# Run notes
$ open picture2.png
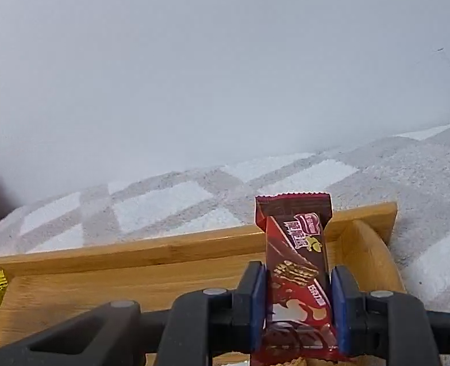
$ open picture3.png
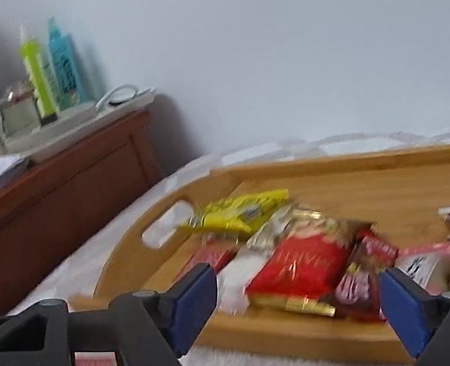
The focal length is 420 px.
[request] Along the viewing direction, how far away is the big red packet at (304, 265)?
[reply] Estimated at 25.5 cm.
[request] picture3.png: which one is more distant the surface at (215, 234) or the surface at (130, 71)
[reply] The surface at (130, 71), it's more distant.
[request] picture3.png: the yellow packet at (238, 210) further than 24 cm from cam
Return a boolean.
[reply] true
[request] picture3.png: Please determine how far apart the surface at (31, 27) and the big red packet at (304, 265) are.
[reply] Looks like 91.8 cm.
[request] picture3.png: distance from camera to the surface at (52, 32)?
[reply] Its depth is about 76.9 cm.
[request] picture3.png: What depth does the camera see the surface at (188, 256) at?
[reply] Roughly 37.6 cm from the viewpoint.
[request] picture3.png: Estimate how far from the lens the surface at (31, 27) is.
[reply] Somewhere near 89.6 cm.
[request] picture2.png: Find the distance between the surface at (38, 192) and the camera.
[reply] Depth: 62.9 cm.
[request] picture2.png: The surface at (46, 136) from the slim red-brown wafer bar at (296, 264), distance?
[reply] Approximately 52.1 cm.
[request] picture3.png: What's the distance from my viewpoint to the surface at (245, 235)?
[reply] 35.6 cm or so.
